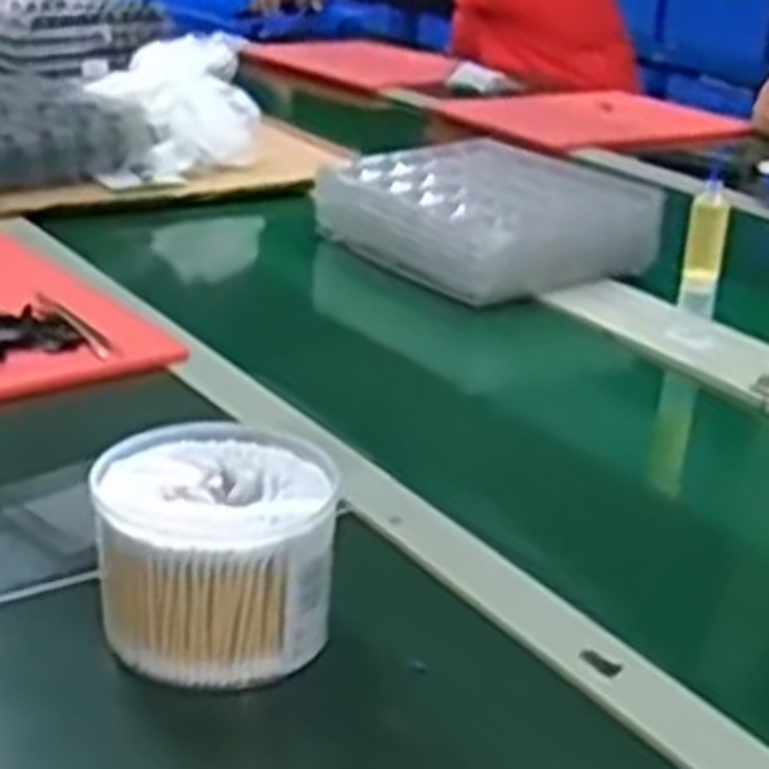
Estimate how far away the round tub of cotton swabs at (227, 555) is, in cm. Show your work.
Edge pixels: (212, 421), (212, 690)
Real size ~ 12.4 cm
Apparent size = 690 - 421 = 269 px
Focal length ~ 1330 px
Distance = focal length * real size / apparent size = 1330 * 12.4 / 269 = 61.3 cm
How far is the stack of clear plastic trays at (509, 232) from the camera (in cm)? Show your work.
Edge pixels: (316, 177), (645, 268)
Real size ~ 30.1 cm
Apparent size = sqrt((645 - 316)**2 + (268 - 177)**2) = 341 px
Distance = focal length * real size / apparent size = 1330 * 30.1 / 341 = 117.4 cm
